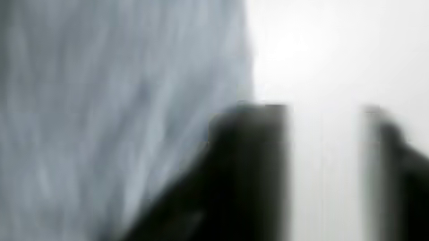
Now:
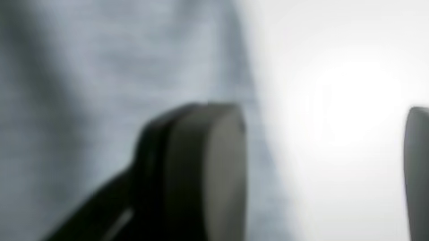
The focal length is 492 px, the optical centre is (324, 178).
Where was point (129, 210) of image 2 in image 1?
on the gripper
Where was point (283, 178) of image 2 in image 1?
[249, 16]
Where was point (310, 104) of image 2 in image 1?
out of view
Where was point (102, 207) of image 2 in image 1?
on the gripper
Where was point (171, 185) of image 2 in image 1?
on the gripper
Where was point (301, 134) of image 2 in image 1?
out of view
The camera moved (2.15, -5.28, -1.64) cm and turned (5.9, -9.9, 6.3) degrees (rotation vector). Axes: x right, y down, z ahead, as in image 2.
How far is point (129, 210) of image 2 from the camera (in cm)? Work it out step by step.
Same point in image 1: it moves with the camera, so can't triangulate
Depth by eye ~ 8.3 cm
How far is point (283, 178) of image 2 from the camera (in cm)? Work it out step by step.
Same point in image 1: (249, 16)
Lens distortion: small
Corrected for the turn = (249, 16) rotated by (-5.9, 9.9, -6.3) degrees = (321, 76)
Parallax in y = 76 - 178 = -102 px
Pixels from centre = 76 - 178 = -102 px
Depth = (focal length * move down - pixels from centre * move ahead) / parallax = (492 * (-5.28) - (-102) * (-1.64)) / (-102) = (-2597.76 - 167.28) / (-102) = -2765.04 / (-102) = 27.1 cm
